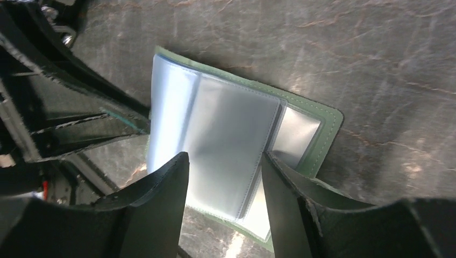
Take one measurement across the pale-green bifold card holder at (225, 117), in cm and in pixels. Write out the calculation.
Physical span ≈ 10.7 cm
Edge pixels: (202, 212), (250, 80)
Span in pixels = √((250 - 202)² + (212 - 80)²) = 140 px
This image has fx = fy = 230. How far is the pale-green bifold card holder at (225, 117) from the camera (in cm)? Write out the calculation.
Distance from the camera = focal length × physical span / span in pixels = 230 × 10.7 / 140 = 17.6 cm
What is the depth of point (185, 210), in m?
0.207
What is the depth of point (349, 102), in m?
0.127
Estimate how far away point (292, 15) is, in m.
0.139
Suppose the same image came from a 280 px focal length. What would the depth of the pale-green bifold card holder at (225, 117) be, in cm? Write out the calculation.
Distance from the camera = focal length × physical span / span in pixels = 280 × 10.7 / 140 = 21.4 cm
